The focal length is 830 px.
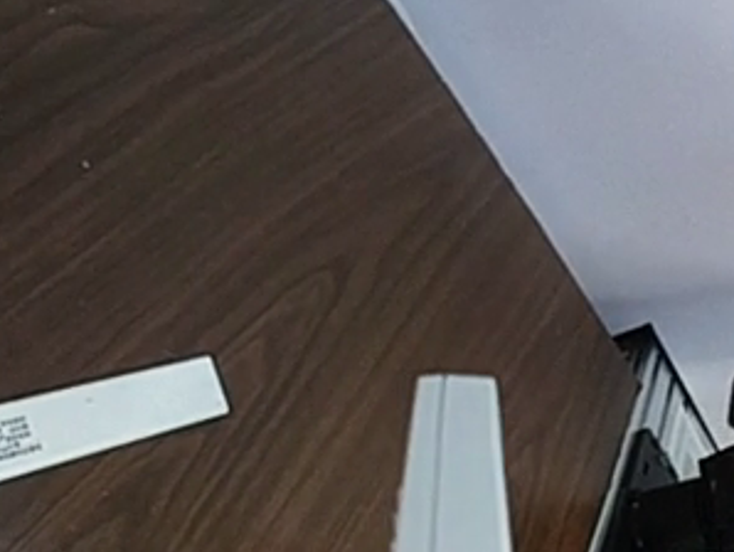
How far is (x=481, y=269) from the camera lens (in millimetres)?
600

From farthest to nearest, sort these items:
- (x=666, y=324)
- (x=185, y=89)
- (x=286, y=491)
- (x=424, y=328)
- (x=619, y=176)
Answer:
(x=666, y=324) → (x=619, y=176) → (x=424, y=328) → (x=185, y=89) → (x=286, y=491)

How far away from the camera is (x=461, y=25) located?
0.697 metres

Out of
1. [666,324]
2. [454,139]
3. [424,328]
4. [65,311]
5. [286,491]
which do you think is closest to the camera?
[65,311]

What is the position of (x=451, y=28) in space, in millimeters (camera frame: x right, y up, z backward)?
(71, 216, -702)

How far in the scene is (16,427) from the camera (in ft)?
0.999

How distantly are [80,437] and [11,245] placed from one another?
88 millimetres

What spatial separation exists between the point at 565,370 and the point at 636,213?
170mm

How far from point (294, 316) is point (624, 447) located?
351mm

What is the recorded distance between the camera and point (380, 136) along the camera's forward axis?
1.877 feet

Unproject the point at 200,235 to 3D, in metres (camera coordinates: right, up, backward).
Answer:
(-0.085, 0.021, -0.421)

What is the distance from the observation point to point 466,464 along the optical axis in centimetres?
12.2

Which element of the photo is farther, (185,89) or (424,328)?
(424,328)

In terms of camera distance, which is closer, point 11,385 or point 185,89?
point 11,385

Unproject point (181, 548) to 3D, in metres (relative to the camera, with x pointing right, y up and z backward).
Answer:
(-0.082, -0.116, -0.341)

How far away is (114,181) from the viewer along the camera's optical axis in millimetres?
393

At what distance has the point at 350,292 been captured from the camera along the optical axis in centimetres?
48.8

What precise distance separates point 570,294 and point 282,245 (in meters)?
0.316

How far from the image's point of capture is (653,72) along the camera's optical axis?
642mm

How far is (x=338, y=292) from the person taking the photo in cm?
47.9

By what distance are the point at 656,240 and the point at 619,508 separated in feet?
0.804

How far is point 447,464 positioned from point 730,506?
0.492 meters

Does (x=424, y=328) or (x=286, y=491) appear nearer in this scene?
(x=286, y=491)
